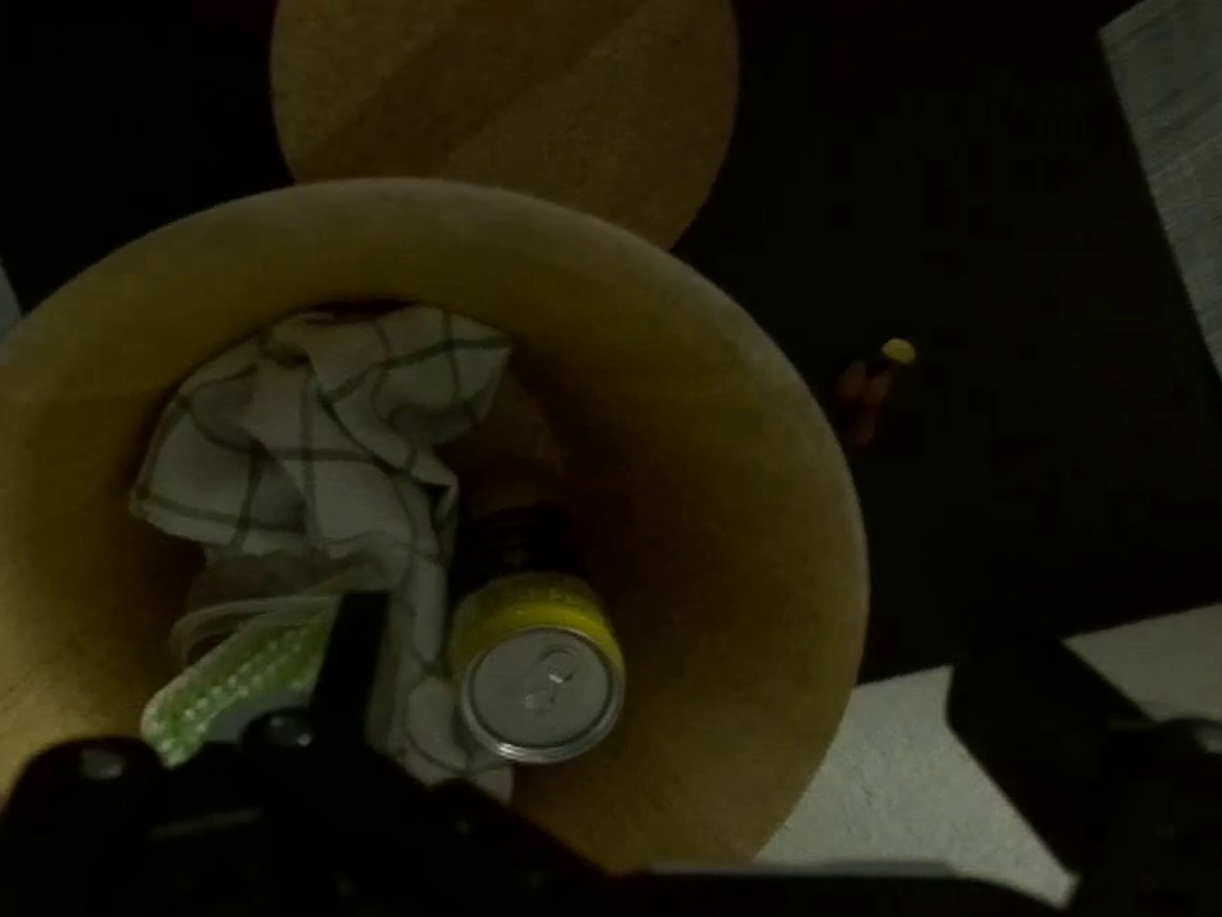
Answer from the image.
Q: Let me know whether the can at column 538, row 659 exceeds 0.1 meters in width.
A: no
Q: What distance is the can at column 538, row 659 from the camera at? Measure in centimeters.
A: 33.9 centimeters
